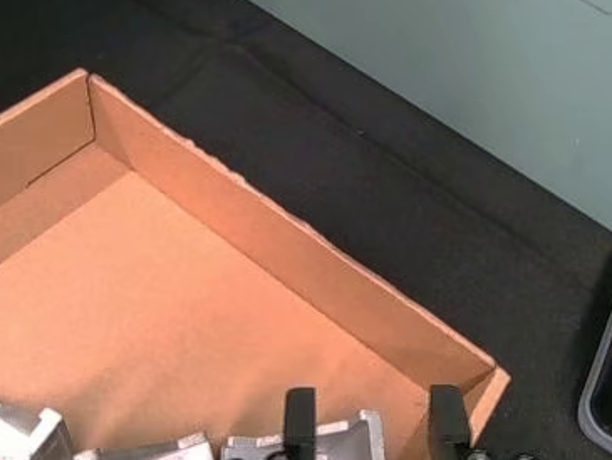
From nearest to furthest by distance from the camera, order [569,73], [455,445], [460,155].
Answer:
[455,445] < [460,155] < [569,73]

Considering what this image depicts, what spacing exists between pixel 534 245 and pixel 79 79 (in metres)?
0.213

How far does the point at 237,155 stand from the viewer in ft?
1.003

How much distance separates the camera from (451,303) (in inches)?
11.12

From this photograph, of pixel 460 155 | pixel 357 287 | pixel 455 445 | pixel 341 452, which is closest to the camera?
pixel 455 445

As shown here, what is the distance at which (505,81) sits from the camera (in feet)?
2.026

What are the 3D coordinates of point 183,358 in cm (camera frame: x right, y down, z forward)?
(-4.5, 4.6, 24.6)

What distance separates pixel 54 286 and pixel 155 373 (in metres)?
0.052

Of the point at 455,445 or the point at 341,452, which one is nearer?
the point at 455,445

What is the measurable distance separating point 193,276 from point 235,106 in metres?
0.097

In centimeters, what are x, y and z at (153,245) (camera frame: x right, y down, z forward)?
(-6.1, 0.6, 26.9)

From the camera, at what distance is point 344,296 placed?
0.251 m

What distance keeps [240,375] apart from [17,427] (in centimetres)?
7.5

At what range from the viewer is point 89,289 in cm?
25.4

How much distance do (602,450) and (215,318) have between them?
15.8cm

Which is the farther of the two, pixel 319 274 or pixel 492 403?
pixel 319 274

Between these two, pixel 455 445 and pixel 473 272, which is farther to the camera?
pixel 473 272

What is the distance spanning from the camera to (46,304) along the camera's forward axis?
24.8 cm

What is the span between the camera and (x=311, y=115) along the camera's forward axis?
1.073 ft

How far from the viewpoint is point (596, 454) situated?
0.256m

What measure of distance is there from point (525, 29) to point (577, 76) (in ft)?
0.202

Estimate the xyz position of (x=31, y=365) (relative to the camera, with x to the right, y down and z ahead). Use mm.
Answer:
(-95, 47, 235)

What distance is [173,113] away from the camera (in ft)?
1.026
